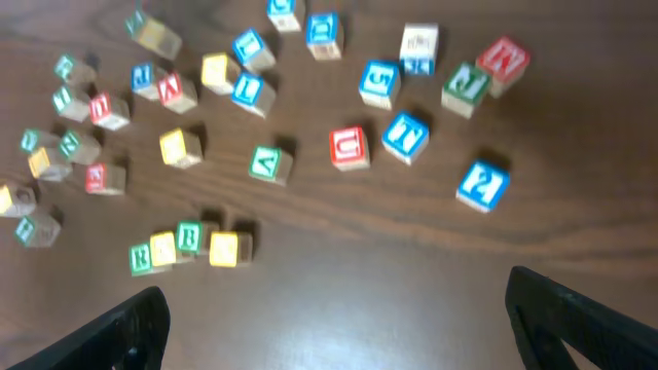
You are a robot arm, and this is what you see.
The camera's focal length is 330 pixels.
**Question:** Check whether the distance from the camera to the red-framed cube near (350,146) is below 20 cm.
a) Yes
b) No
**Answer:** b)

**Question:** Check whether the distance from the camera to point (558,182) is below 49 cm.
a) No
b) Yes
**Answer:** b)

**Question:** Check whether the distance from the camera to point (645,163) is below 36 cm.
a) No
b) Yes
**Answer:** b)

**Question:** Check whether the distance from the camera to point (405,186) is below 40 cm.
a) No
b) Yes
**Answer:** b)

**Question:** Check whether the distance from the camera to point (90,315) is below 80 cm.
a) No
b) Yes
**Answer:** b)

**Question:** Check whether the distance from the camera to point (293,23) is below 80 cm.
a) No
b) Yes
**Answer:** b)

